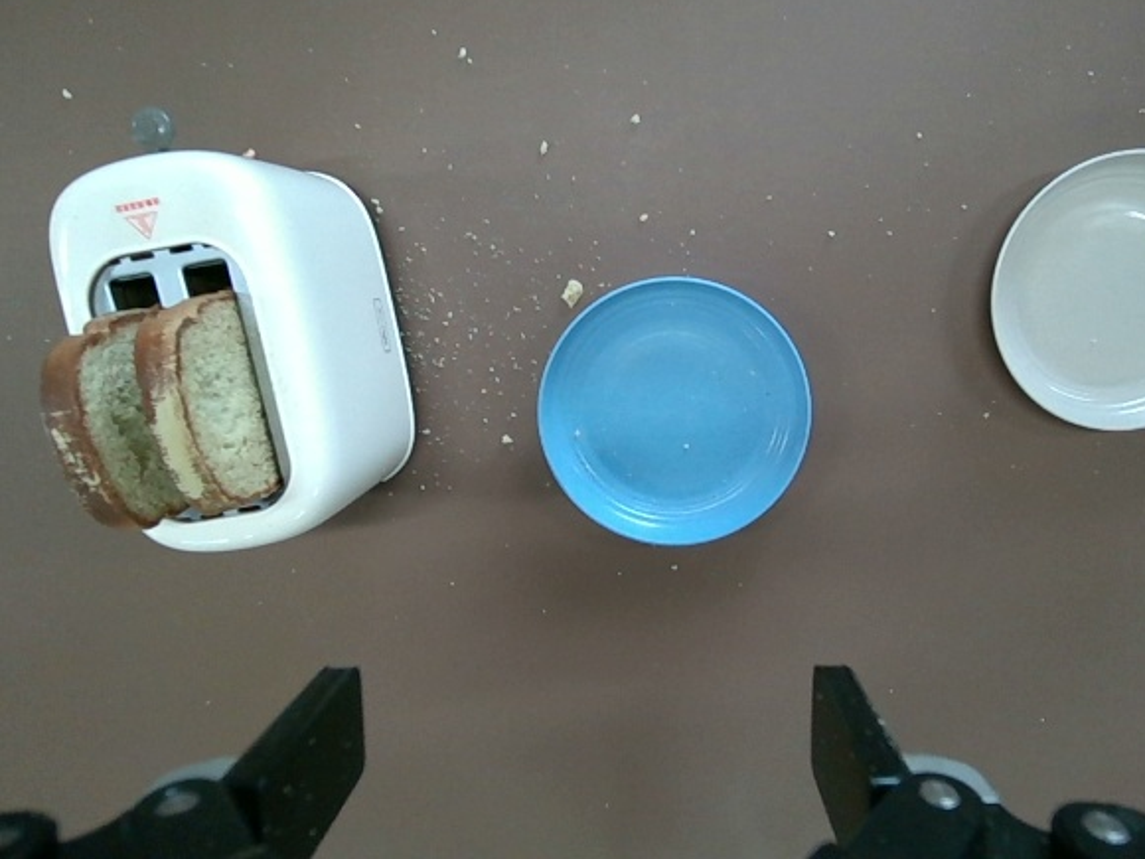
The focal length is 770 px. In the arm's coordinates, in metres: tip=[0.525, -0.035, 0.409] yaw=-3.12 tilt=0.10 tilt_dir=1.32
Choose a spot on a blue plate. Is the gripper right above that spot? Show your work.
Blue plate: pixel (674, 390)
Where the gripper would land: (639, 374)
Error right in the picture ≈ 0.026 m
Error up in the picture ≈ -0.013 m
Picture right, in the arm's axes = (cos(yaw), sin(yaw)) = (cos(-3.12), sin(-3.12)) = (-1.000, -0.022)
Picture up, in the arm's axes = (-sin(yaw), cos(yaw)) = (0.022, -1.000)
Move = error right * picture right + error up * picture up = 0.026 * (-1.000, -0.022) + (-0.013) * (0.022, -1.000) = (-0.026, 0.012) m
New position = tip + move = (0.525, -0.035) + (-0.026, 0.012) = (0.499, -0.023) m
Distance to move = sqrt((-0.026)^2 + 0.012^2) = 0.029 m
Lined up (within 0.02 m)? 0.029 >= 0.02, so no
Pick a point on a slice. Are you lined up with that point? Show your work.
Slice: pixel (200, 386)
Where the gripper would land: (639, 374)
Error right in the picture ≈ -0.206 m
Error up in the picture ≈ 0.031 m
Picture right, in the arm's axes = (cos(yaw), sin(yaw)) = (cos(-3.12), sin(-3.12)) = (-1.000, -0.022)
Picture up, in the arm's axes = (-sin(yaw), cos(yaw)) = (0.022, -1.000)
Move = error right * picture right + error up * picture up = -0.206 * (-1.000, -0.022) + 0.031 * (0.022, -1.000) = (0.207, -0.026) m
New position = tip + move = (0.525, -0.035) + (0.207, -0.026) = (0.732, -0.061) m
Distance to move = sqrt(0.207^2 + (-0.026)^2) = 0.209 m
Lined up (within 0.02 m)? 0.209 >= 0.02, so no
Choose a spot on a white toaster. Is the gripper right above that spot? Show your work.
White toaster: pixel (168, 228)
Where the gripper would land: (639, 374)
Error right in the picture ≈ -0.245 m
Error up in the picture ≈ 0.108 m
Picture right, in the arm's axes = (cos(yaw), sin(yaw)) = (cos(-3.12), sin(-3.12)) = (-1.000, -0.022)
Picture up, in the arm's axes = (-sin(yaw), cos(yaw)) = (0.022, -1.000)
Move = error right * picture right + error up * picture up = -0.245 * (-1.000, -0.022) + 0.108 * (0.022, -1.000) = (0.247, -0.103) m
New position = tip + move = (0.525, -0.035) + (0.247, -0.103) = (0.772, -0.138) m
Distance to move = sqrt(0.247^2 + (-0.103)^2) = 0.268 m
Lined up (within 0.02 m)? 0.268 >= 0.02, so no
